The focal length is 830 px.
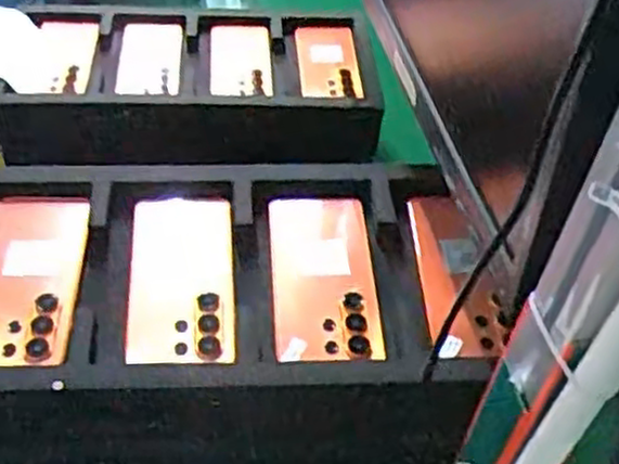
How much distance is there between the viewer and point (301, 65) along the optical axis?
1.17 m

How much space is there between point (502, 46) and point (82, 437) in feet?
3.62

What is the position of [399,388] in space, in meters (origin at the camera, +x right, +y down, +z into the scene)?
(0.062, 0.109, 0.576)

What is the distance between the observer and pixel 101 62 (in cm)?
110.7

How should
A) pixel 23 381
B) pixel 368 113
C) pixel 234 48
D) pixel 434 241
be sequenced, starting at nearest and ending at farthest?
pixel 23 381
pixel 434 241
pixel 368 113
pixel 234 48

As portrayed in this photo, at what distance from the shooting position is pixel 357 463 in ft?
2.08

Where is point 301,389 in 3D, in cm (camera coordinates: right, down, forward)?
(-0.5, 10.9, 57.3)

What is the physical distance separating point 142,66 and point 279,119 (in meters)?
0.21

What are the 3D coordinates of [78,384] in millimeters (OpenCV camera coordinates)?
(-155, 102, 549)

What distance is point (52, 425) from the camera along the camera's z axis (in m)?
0.57

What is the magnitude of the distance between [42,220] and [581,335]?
0.44 m

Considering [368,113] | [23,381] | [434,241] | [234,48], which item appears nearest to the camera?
[23,381]

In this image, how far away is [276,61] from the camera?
1184 mm

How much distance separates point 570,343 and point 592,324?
0.02 m

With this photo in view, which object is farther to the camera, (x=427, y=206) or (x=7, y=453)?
(x=427, y=206)

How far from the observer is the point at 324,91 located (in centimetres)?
114.2

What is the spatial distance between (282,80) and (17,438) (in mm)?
721

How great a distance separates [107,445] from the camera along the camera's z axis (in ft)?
1.95

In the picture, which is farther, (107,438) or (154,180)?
(154,180)

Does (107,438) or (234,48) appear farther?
(234,48)

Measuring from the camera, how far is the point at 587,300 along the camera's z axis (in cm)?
40.9

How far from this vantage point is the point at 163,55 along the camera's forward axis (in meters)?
1.13

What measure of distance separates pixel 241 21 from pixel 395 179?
55.8cm
